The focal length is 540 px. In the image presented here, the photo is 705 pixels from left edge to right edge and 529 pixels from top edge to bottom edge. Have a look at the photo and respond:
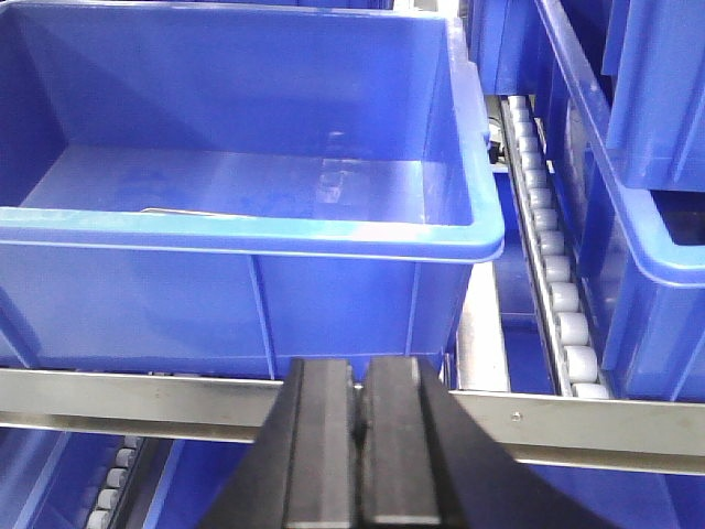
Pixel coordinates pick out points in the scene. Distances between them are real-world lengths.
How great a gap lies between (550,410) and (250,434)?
9.15 inches

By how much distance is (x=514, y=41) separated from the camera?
2.406 feet

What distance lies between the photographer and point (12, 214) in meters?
0.313

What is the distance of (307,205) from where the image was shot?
592mm

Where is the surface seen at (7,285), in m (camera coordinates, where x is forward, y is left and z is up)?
(0.363, 0.228, -0.026)

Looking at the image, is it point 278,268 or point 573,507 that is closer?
point 573,507

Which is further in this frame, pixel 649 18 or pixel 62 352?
pixel 62 352

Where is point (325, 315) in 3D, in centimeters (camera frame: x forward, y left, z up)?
(37.1, 1.8, -4.7)

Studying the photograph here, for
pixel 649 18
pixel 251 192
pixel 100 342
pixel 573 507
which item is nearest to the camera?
pixel 573 507

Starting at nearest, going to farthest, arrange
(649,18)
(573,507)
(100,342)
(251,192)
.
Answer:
(573,507)
(649,18)
(100,342)
(251,192)

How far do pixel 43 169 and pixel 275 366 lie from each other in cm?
40.8

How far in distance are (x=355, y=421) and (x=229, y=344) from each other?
31.9 centimetres

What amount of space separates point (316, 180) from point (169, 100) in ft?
0.631

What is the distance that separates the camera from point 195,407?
437 mm

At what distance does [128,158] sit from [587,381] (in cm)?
55.1

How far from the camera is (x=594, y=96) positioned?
43.0 centimetres

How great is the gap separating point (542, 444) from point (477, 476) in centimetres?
39.1

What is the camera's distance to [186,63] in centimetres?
59.8

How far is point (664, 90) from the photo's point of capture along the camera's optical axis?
0.300 meters

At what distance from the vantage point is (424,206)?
1.916 feet

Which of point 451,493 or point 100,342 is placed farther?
point 100,342

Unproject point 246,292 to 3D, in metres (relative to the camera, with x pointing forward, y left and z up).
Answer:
(0.353, 0.069, -0.030)

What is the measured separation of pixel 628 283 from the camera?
0.362m
